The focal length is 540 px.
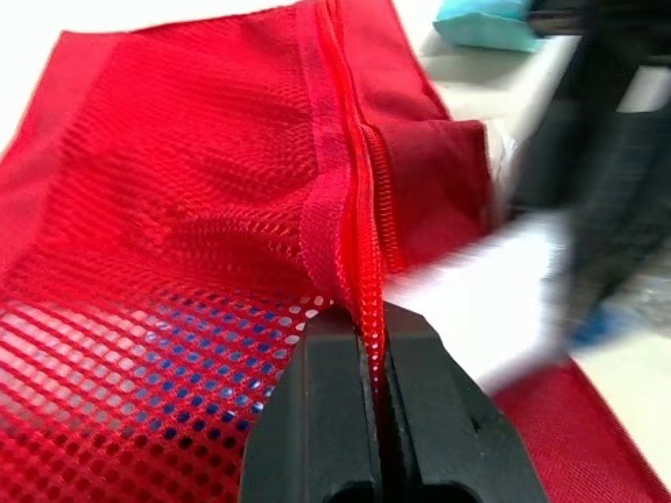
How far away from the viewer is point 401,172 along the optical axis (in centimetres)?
13.8

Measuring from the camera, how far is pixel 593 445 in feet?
0.364

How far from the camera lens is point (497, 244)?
0.123 metres

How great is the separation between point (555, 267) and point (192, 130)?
0.112 m

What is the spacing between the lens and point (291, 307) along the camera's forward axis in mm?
113

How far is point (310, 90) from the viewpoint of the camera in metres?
0.168

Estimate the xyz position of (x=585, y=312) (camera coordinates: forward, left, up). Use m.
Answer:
(0.115, -0.053, -0.013)

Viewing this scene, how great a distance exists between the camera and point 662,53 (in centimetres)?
11.0

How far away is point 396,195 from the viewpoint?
13.5cm

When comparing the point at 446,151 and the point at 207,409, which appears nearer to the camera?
the point at 207,409

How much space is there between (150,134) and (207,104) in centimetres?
2.1

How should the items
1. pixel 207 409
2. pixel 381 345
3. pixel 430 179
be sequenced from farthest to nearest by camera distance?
pixel 430 179 > pixel 207 409 > pixel 381 345

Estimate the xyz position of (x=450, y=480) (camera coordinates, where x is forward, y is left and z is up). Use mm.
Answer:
(57, -12, -25)

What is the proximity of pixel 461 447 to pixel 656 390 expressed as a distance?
0.084m

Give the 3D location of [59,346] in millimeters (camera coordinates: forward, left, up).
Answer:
(122, 65, -23)

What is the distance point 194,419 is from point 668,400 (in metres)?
0.103

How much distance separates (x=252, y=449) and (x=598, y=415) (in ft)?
0.288

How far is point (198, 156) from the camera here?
15.7cm

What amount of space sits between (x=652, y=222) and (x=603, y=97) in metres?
0.032

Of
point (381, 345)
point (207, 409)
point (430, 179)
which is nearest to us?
point (381, 345)

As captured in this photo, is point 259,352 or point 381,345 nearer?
point 381,345

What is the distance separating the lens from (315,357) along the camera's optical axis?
0.070 meters
